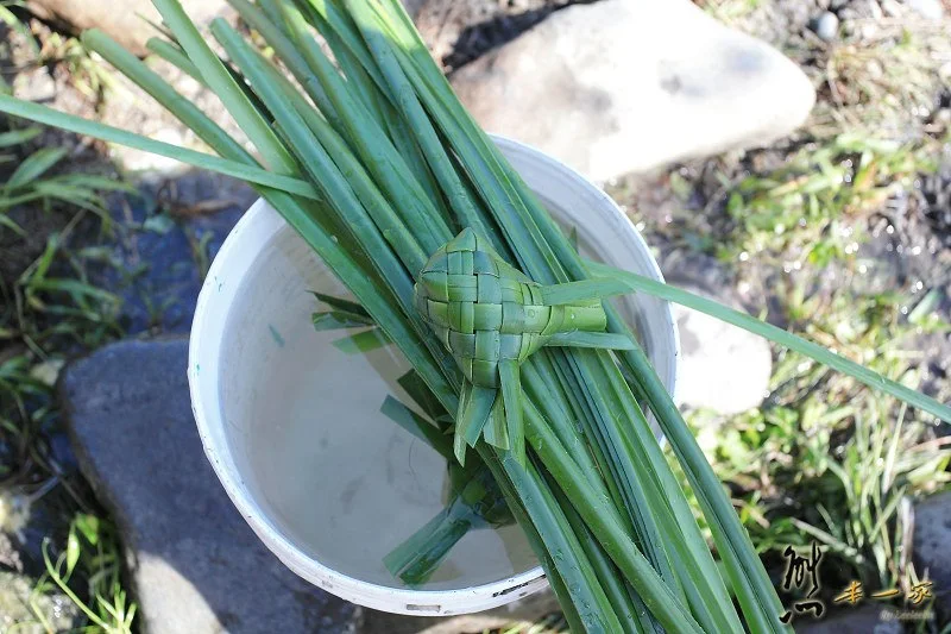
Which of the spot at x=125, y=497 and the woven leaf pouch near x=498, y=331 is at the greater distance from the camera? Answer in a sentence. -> The spot at x=125, y=497 is the more distant one.
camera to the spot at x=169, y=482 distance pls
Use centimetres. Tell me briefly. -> Estimated at 95.3 cm.
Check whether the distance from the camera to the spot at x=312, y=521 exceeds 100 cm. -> no
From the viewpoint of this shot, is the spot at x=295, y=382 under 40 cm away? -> no
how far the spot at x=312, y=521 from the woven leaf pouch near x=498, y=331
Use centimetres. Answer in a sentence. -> It's about 22.9 cm.
